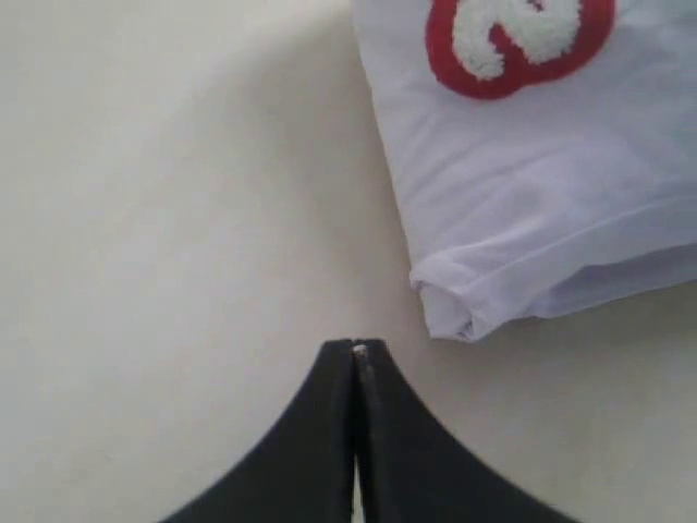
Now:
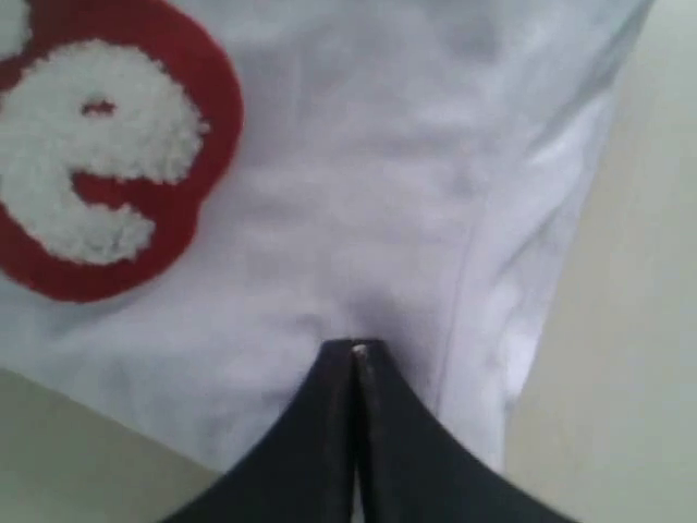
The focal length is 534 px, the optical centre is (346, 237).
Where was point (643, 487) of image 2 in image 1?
[642, 494]
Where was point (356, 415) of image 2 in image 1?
on the gripper
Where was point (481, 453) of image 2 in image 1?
[543, 440]
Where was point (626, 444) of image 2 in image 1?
[638, 464]
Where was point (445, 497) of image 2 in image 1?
on the gripper
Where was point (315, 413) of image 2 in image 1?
on the gripper
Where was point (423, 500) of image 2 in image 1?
on the gripper
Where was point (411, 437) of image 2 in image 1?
on the gripper
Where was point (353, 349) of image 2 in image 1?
on the gripper
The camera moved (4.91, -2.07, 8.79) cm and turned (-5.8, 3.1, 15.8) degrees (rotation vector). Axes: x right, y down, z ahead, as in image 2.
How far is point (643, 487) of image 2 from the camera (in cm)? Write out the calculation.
Match in image 1: (642, 494)
Lens distortion: small
Corrected for the turn = (642, 494) rotated by (5.8, -3.1, -15.8) degrees = (644, 345)
Parallax in y = 345 - 487 = -142 px
Pixels from centre = 345 - 237 = 108 px
Depth = (focal length · move down - pixels from centre · move ahead) / parallax = (534 · (-2.07) - 108 · 8.79) / (-142) = (-1105.38 - 949.32) / (-142) = -2054.7 / (-142) = 14.5 cm
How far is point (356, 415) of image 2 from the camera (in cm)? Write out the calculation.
Match in image 1: it moves with the camera, so can't triangulate
Depth by eye ≈ 9.8 cm
